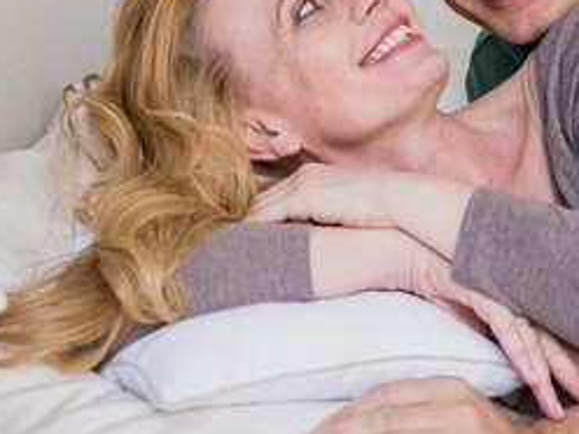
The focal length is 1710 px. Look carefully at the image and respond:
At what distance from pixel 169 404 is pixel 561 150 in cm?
49

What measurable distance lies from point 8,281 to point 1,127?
440 mm

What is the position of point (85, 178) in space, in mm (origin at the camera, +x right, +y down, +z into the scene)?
(-216, -41, 1839)

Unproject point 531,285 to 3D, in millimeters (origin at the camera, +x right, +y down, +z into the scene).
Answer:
(212, 61, 1501)

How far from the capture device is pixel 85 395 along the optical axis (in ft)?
4.86

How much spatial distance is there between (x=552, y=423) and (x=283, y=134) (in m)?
0.47

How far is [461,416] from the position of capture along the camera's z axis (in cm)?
146

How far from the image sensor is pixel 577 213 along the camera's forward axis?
4.88ft

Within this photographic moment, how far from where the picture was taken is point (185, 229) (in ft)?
5.29

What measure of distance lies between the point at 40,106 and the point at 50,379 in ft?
2.31

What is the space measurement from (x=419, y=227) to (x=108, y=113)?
1.33ft

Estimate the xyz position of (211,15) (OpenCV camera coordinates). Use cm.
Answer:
(-8, -21, 182)

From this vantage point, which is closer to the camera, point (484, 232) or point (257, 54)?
point (484, 232)

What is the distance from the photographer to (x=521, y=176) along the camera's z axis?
175 centimetres

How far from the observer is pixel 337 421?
1446 millimetres

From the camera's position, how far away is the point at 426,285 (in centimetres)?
157

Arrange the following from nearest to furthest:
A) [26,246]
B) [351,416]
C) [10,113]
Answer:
[351,416], [26,246], [10,113]

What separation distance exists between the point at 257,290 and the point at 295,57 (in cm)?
32

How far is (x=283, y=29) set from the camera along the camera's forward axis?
177 cm

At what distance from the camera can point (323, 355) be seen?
1.47 metres

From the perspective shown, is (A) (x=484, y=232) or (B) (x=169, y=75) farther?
(B) (x=169, y=75)

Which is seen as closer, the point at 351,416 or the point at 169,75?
the point at 351,416

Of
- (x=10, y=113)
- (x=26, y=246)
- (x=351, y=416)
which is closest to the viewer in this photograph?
(x=351, y=416)
